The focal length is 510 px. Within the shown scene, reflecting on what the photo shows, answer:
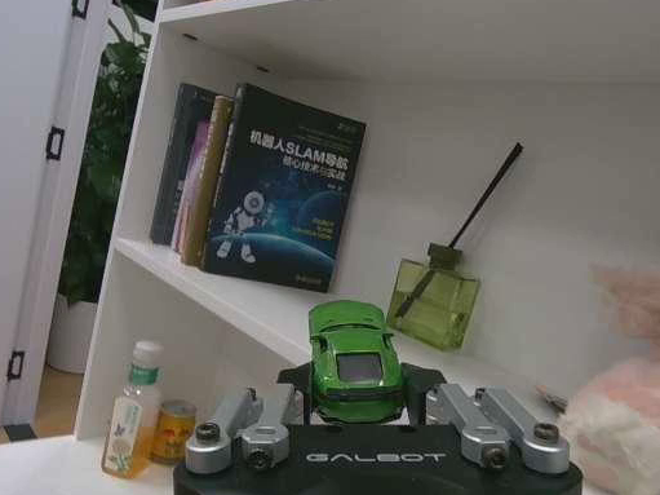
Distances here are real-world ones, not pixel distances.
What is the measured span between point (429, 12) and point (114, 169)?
6.626 ft

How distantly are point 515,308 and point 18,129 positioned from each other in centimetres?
203.5

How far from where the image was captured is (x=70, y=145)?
2.042m

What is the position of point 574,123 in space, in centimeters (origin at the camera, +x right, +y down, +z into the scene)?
(25.7, -13.1, 53.2)

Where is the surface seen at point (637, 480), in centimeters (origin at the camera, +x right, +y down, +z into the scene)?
(17.6, 13.3, 28.1)

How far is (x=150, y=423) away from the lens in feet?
2.485

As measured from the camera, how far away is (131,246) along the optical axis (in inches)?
29.52

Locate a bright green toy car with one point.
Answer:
[351, 359]

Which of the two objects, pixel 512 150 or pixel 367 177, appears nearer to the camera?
pixel 512 150

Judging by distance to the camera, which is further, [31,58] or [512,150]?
[31,58]

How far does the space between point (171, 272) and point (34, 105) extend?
1.709 metres

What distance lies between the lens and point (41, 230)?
2.045 m

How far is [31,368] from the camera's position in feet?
6.849

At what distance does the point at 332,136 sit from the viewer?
2.381 feet

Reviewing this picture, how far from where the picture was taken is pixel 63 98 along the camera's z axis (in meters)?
2.019

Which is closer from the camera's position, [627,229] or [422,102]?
[627,229]

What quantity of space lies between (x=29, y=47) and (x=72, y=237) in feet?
2.861

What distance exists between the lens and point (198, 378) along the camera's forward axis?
0.945 m
